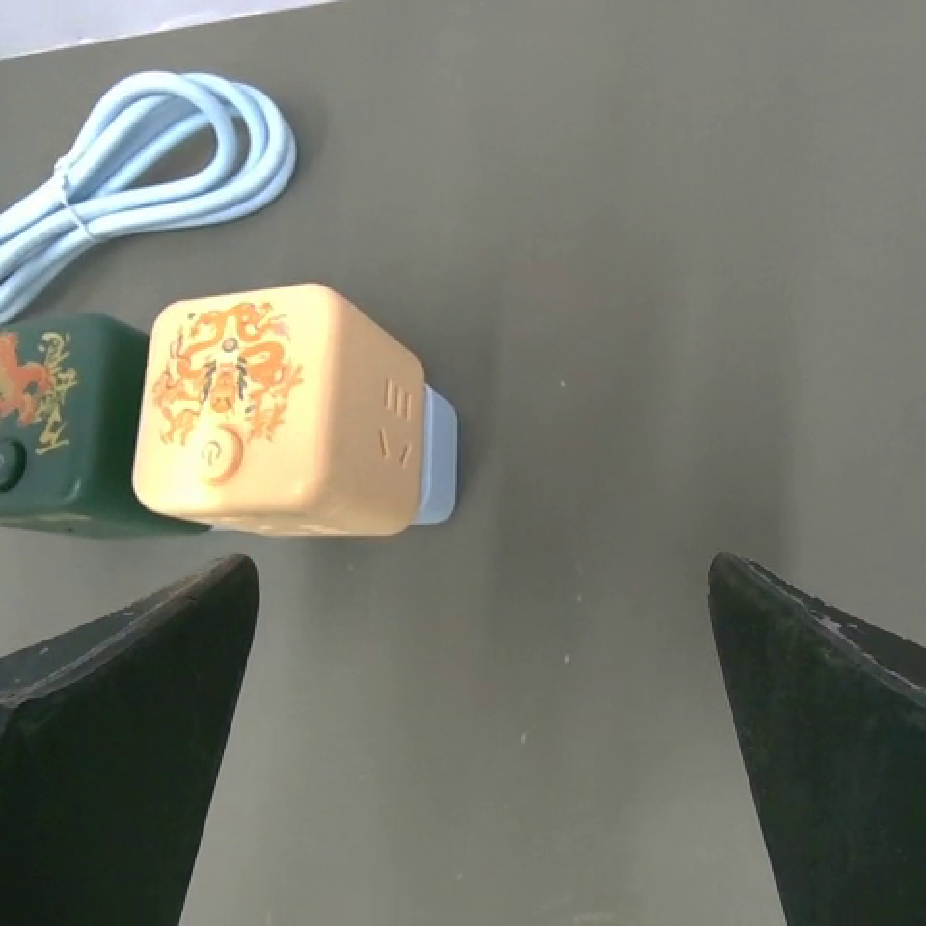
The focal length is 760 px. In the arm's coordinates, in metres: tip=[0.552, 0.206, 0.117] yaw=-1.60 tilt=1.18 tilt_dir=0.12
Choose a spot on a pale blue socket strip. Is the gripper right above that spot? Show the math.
Pale blue socket strip: pixel (436, 456)
Going straight down, the gripper lands at: (583, 613)
Offset right in the image ~ -0.040 m
Offset up in the image ~ 0.048 m
Image right, in the arm's axes = (cos(yaw), sin(yaw)) = (cos(-1.60), sin(-1.60)) = (-0.029, -1.000)
Image up, in the arm's axes = (-sin(yaw), cos(yaw)) = (1.000, -0.029)
Move = offset right * image right + offset up * image up = -0.040 * (-0.029, -1.000) + 0.048 * (1.000, -0.029) = (0.049, 0.039) m
New position = tip + move = (0.552, 0.206) + (0.049, 0.039) = (0.601, 0.245) m
Distance to move = sqrt(0.049**2 + 0.039**2) = 0.063 m
Lined up (within 0.02 m)? 0.063 >= 0.02, so no
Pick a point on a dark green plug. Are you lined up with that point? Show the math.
Dark green plug: pixel (29, 425)
Going straight down, the gripper lands at: (583, 613)
Offset right in the image ~ -0.132 m
Offset up in the image ~ 0.044 m
Image right, in the arm's axes = (cos(yaw), sin(yaw)) = (cos(-1.60), sin(-1.60)) = (-0.029, -1.000)
Image up, in the arm's axes = (-sin(yaw), cos(yaw)) = (1.000, -0.029)
Move = offset right * image right + offset up * image up = -0.132 * (-0.029, -1.000) + 0.044 * (1.000, -0.029) = (0.048, 0.131) m
New position = tip + move = (0.552, 0.206) + (0.048, 0.131) = (0.600, 0.337) m
Distance to move = sqrt(0.048**2 + 0.131**2) = 0.140 m
Lined up (within 0.02 m)? 0.140 >= 0.02, so no
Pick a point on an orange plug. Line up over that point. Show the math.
Orange plug: pixel (271, 415)
Going straight down, the gripper lands at: (583, 613)
Offset right in the image ~ -0.055 m
Offset up in the image ~ 0.039 m
Image right, in the arm's axes = (cos(yaw), sin(yaw)) = (cos(-1.60), sin(-1.60)) = (-0.029, -1.000)
Image up, in the arm's axes = (-sin(yaw), cos(yaw)) = (1.000, -0.029)
Move = offset right * image right + offset up * image up = -0.055 * (-0.029, -1.000) + 0.039 * (1.000, -0.029) = (0.041, 0.054) m
New position = tip + move = (0.552, 0.206) + (0.041, 0.054) = (0.593, 0.260) m
Distance to move = sqrt(0.041**2 + 0.054**2) = 0.068 m
Lined up already (within 0.02 m)? 0.068 >= 0.02, so no
